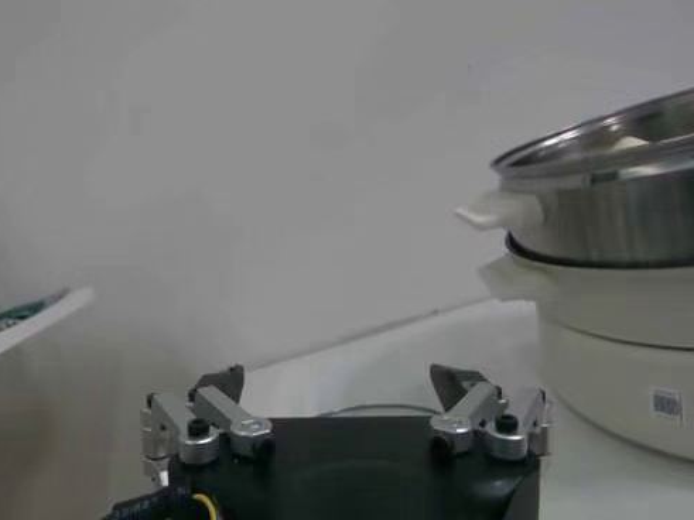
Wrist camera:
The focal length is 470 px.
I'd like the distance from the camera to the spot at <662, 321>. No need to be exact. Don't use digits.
Twelve inches.

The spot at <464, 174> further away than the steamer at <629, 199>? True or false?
True.

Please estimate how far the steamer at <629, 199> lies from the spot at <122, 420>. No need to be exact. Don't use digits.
Thirty inches.

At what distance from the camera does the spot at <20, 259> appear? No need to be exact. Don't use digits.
Twenty-seven inches.

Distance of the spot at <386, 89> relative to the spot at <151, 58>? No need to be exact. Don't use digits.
Thirteen inches.

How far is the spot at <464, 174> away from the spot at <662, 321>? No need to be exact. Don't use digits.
Sixteen inches.

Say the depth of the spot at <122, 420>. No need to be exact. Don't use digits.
Twenty-nine inches.

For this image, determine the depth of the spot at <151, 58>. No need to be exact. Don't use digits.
Twenty-five inches.

